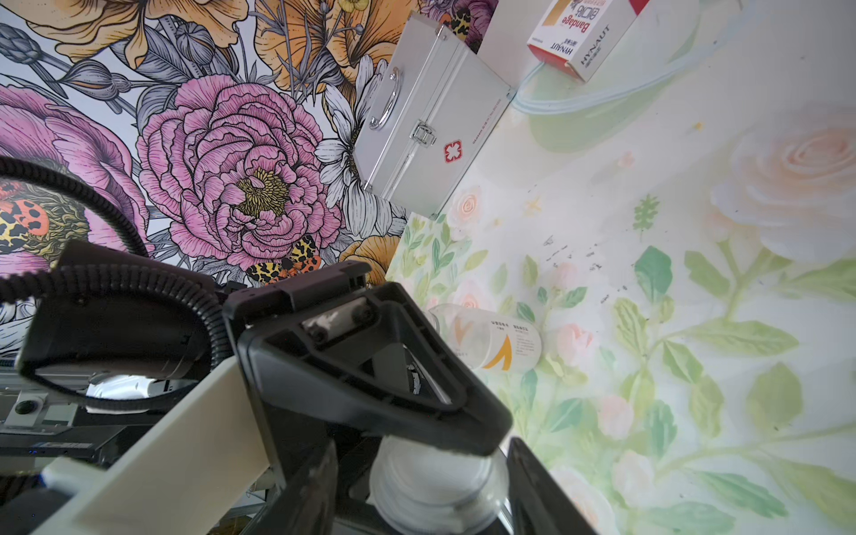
lateral delta fingertips to the bottle at <491, 340>
(Unit: m)
Answer:
right: 0.074
How far should the end effector advance along its axis to be level with the bottle at <491, 340> in m? Number only.
Answer:
0.195
